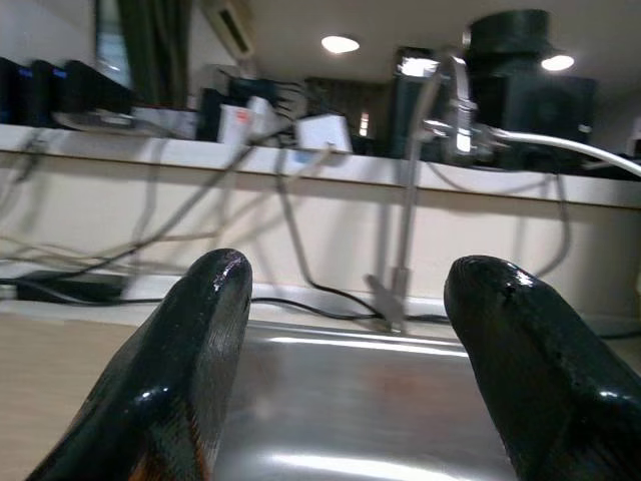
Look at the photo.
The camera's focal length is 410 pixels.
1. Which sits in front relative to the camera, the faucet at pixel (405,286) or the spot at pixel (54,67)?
the faucet at pixel (405,286)
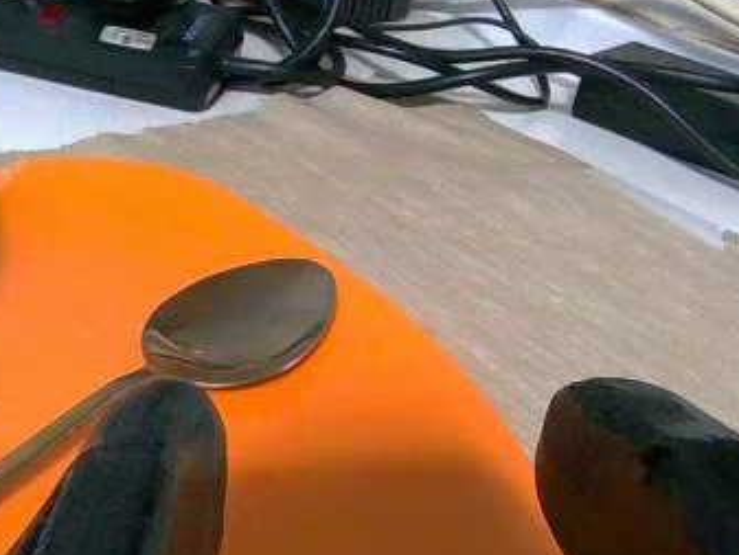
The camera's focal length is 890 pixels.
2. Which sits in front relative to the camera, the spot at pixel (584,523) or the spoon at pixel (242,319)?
the spot at pixel (584,523)
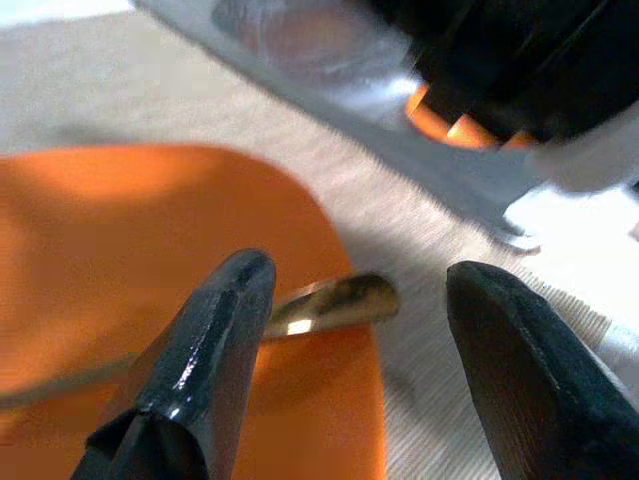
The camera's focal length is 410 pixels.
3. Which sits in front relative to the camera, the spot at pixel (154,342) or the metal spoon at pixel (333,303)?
the spot at pixel (154,342)
